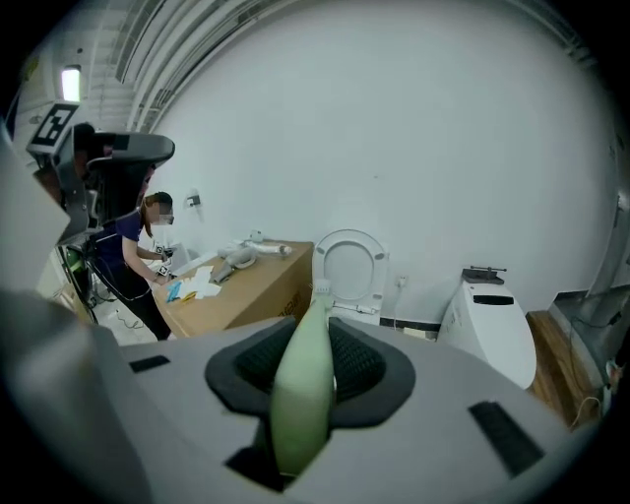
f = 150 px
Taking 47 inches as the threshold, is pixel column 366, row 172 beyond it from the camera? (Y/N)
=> N
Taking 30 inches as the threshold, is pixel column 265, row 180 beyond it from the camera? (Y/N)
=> Y
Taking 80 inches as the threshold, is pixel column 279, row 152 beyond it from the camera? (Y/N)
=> N
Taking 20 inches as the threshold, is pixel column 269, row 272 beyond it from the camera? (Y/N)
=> Y
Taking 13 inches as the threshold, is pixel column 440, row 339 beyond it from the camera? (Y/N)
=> Y
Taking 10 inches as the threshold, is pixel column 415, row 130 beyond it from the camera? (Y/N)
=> Y
